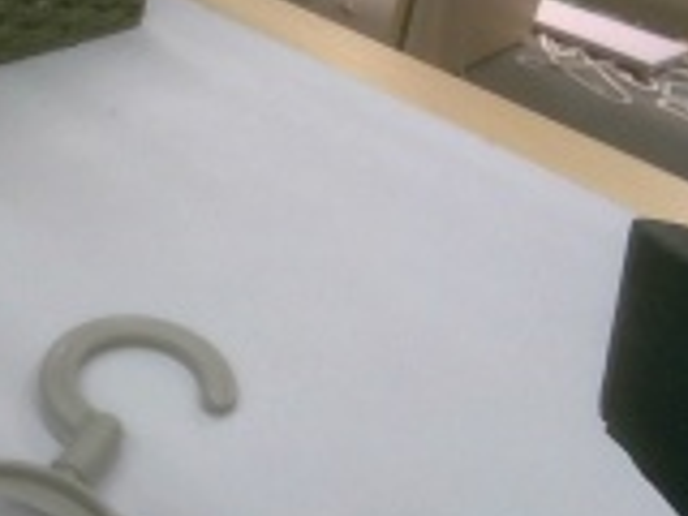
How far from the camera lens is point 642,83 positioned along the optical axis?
7.749 ft

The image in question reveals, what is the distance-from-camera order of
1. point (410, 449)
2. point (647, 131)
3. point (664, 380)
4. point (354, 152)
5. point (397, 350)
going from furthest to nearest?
point (647, 131) > point (354, 152) > point (397, 350) > point (410, 449) > point (664, 380)

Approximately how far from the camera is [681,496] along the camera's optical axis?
0.10 metres

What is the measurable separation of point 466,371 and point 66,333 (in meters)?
0.14

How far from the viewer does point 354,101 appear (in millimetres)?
505

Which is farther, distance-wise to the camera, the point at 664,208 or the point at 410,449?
the point at 664,208

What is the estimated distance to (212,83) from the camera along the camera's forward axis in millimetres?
492

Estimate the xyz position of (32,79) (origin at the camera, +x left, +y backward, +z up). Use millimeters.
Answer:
(161, -462, 93)

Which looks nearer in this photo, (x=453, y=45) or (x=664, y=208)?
(x=664, y=208)

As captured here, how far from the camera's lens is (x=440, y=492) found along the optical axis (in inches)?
11.88

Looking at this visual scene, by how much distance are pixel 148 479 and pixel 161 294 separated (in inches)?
3.43

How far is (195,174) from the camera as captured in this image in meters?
0.42

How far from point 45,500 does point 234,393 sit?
77 mm

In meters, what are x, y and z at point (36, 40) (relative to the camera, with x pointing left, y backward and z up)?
(0.165, -0.478, 0.117)

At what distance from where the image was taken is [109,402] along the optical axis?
0.30m

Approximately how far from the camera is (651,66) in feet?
7.97

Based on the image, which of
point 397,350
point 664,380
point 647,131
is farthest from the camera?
point 647,131

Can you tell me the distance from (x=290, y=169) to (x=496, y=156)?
0.11m

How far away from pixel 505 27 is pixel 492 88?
0.783 feet

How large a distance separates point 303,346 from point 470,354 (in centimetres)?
6.2

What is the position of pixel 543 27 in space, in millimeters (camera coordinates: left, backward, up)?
(-497, -2483, 589)

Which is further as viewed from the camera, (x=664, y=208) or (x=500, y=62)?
(x=500, y=62)

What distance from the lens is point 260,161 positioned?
439mm
